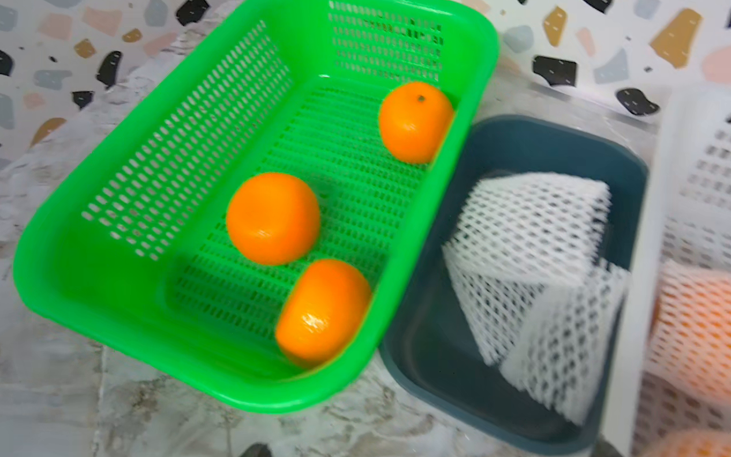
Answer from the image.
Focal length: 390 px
the spot at pixel (297, 65) distance from lens = 474 millimetres
range delta the green basket at (95, 307) minus the netted oranges at (723, 339) = 80 millimetres
distance from camera to the spot at pixel (118, 407) = 335 millimetres
the spot at pixel (576, 448) distance from lens = 199 millimetres
